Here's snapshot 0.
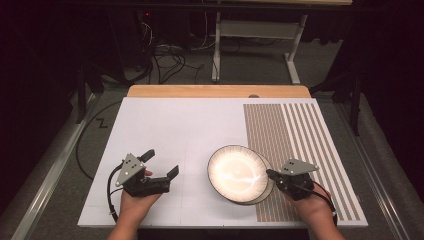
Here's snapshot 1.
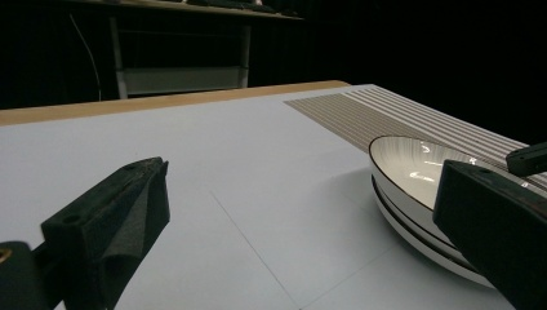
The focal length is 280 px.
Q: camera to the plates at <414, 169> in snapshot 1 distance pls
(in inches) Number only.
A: 12.5
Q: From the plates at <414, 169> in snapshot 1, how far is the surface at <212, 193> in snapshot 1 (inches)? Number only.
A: 8.9
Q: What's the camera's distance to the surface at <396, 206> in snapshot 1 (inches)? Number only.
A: 8.8
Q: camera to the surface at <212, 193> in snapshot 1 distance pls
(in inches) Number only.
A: 10.6
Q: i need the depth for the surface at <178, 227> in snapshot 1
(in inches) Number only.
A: 8.9
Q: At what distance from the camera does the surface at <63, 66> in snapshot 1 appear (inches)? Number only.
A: 52.2
